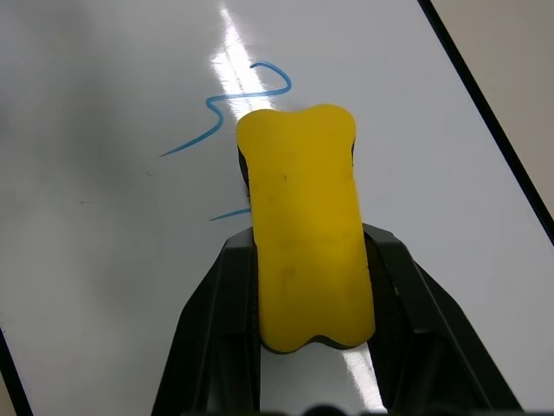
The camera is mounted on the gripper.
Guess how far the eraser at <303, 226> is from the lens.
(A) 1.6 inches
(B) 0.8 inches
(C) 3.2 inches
(C) 3.2 inches
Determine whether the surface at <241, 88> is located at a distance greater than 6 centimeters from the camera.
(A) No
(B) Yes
(B) Yes
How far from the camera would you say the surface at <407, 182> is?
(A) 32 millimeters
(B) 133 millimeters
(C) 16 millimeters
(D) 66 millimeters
(B) 133 millimeters
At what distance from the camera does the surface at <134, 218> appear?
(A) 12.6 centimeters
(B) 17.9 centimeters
(A) 12.6 centimeters
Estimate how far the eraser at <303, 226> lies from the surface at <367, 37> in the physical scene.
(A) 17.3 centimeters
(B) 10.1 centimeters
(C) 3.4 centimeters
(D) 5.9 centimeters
(B) 10.1 centimeters
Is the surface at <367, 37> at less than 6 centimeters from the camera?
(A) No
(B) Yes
(A) No
